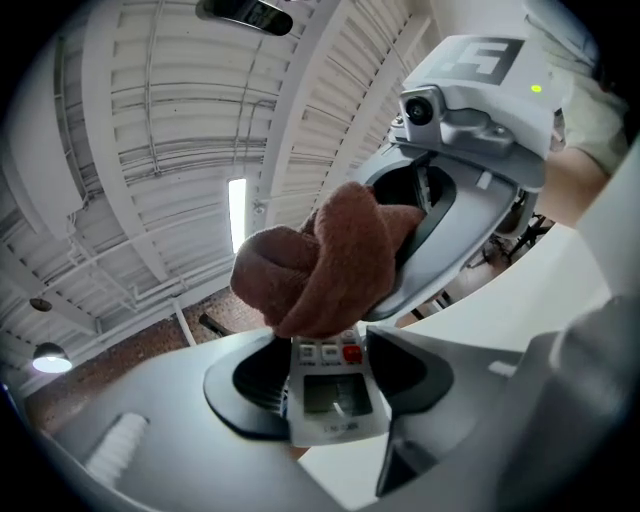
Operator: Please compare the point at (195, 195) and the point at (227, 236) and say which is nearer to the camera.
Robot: The point at (195, 195).
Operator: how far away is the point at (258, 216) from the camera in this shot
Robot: 8.0 feet.
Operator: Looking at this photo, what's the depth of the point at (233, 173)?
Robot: 5.6 feet.
